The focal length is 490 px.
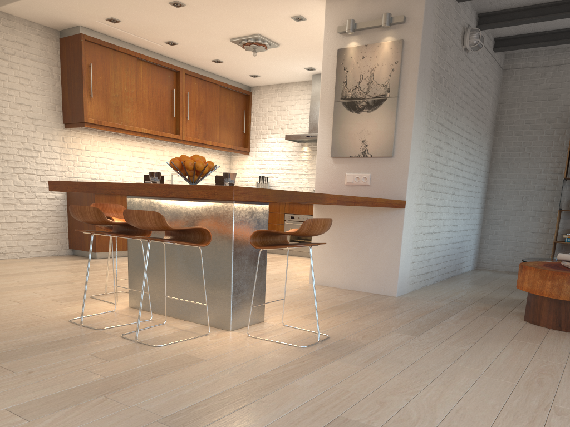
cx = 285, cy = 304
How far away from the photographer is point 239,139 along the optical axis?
8.59 metres

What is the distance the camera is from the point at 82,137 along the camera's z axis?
21.4 feet

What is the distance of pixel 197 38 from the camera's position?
6.08m

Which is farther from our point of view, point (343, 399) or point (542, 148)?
point (542, 148)

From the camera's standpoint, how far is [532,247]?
698cm

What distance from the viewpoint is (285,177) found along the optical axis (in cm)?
842

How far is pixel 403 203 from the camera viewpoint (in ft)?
14.7

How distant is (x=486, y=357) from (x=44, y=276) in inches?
166

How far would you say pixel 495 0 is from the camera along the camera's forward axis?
512 cm

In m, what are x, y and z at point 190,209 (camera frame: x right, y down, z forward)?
(-0.63, -0.63, 3.23)

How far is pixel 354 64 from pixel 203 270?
2857mm

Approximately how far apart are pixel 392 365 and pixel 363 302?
1.75 meters

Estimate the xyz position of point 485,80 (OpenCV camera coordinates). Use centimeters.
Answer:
(254, -284, 617)

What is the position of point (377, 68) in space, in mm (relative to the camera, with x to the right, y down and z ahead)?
(855, -2171, 4475)

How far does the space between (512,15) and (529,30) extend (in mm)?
770

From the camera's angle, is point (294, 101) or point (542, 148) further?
point (294, 101)

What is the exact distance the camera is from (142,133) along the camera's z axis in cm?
681

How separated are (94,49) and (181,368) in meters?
5.34

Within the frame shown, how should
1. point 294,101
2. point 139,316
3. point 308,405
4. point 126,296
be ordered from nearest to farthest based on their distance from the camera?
point 308,405, point 139,316, point 126,296, point 294,101

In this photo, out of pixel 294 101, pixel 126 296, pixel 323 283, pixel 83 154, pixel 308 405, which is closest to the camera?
pixel 308 405

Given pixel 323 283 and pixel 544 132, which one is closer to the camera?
pixel 323 283

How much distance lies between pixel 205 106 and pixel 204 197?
19.0 feet

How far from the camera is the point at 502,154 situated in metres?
7.02
